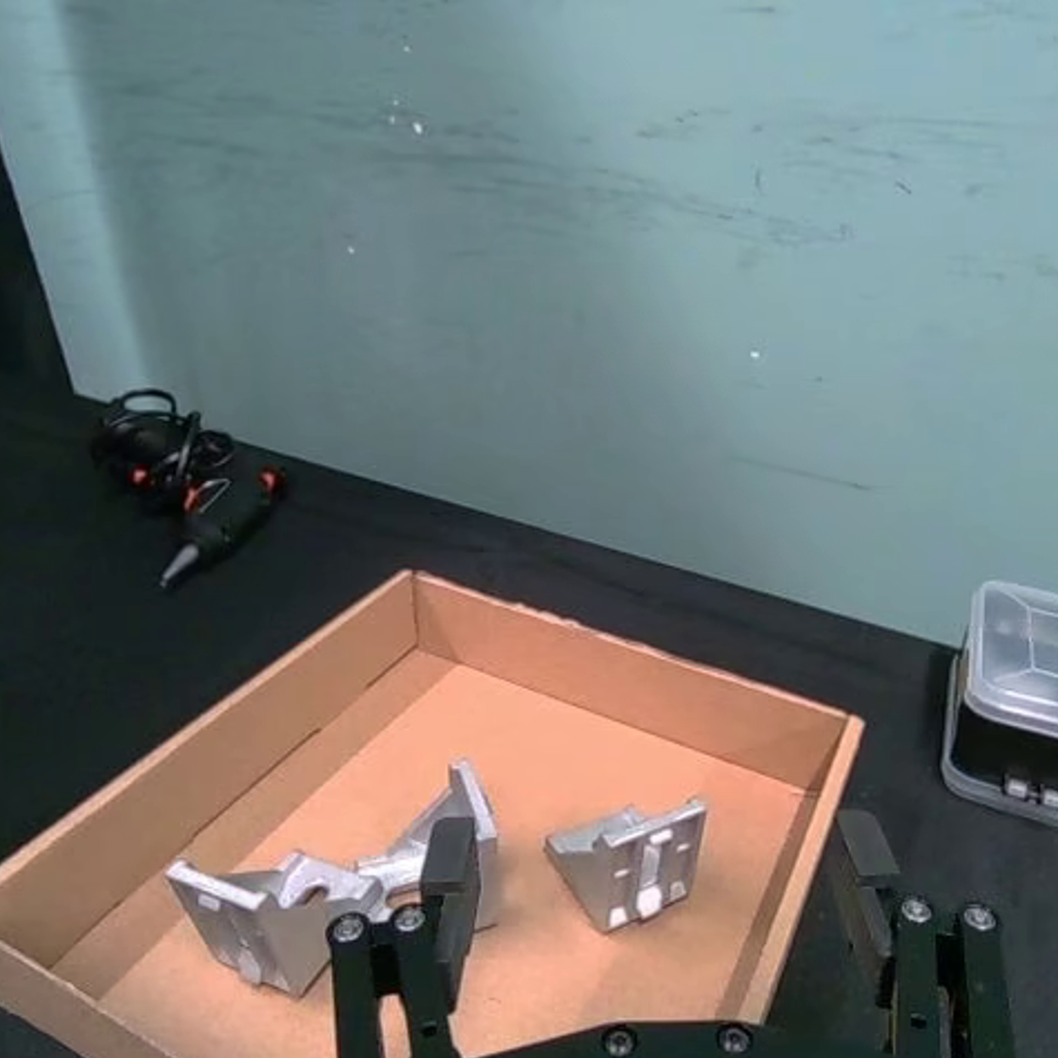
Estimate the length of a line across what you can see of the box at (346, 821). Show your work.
Actual span ≈ 24.6 cm
Opposite edges: (25, 847), (842, 782)
Apparent span = sqrt((842 - 25)^2 + (847 - 782)^2) = 820 px
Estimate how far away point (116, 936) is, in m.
0.264
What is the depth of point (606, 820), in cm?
30.5
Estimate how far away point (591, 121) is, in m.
0.671
